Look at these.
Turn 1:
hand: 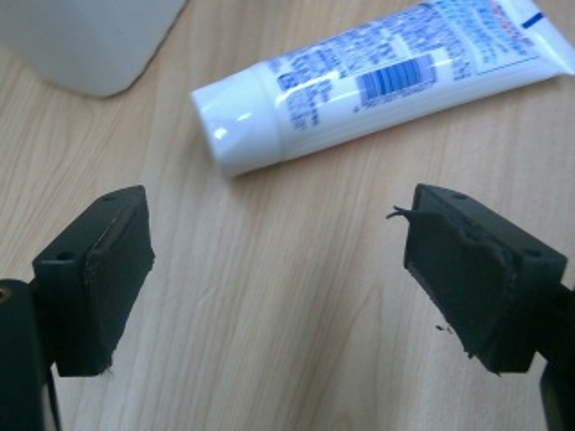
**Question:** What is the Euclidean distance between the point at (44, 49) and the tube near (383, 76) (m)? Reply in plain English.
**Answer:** Just about 0.153 meters.

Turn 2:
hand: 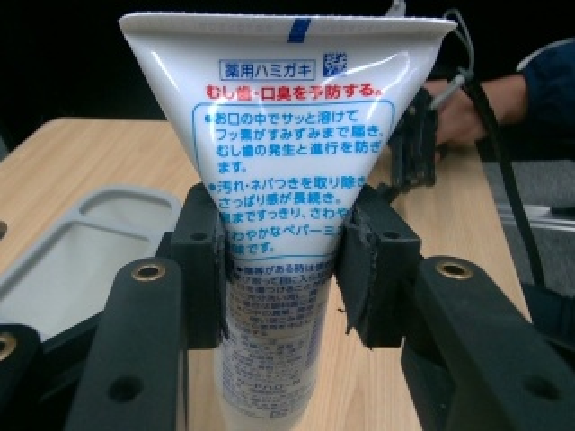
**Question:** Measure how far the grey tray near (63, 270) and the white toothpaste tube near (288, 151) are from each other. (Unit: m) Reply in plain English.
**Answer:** Straight line: 0.212 meters.

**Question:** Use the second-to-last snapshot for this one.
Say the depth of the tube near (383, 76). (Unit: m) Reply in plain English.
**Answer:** About 0.157 meters from the camera.

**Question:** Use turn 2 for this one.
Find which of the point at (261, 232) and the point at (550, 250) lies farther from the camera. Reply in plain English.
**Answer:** The point at (550, 250) is the farther one.

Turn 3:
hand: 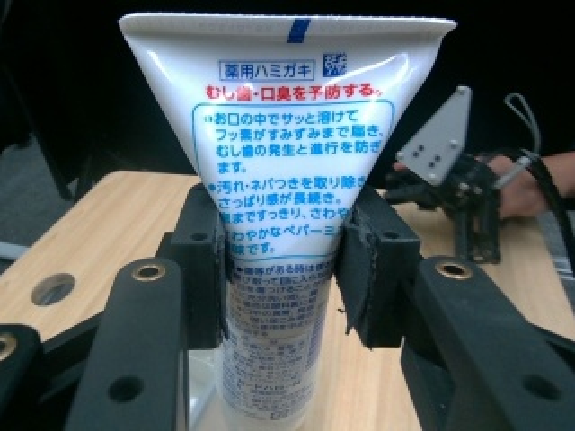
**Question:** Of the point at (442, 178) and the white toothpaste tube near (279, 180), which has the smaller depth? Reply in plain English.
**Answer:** Pretty sure it's the white toothpaste tube near (279, 180).

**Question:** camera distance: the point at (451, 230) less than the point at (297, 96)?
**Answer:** no

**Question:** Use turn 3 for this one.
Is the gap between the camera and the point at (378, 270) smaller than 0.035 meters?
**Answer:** no

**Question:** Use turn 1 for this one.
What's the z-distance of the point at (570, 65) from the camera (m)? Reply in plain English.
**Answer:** Looks like 0.177 meters.

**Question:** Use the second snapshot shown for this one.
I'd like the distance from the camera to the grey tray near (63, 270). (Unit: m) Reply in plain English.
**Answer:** The grey tray near (63, 270) sits about 0.236 meters away.

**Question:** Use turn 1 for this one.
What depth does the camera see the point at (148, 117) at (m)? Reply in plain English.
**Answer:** 0.186 meters or so.

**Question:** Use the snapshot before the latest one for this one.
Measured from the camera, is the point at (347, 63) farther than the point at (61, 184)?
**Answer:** no

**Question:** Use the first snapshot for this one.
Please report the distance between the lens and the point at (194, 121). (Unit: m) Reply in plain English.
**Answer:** Roughly 0.184 meters from the viewpoint.

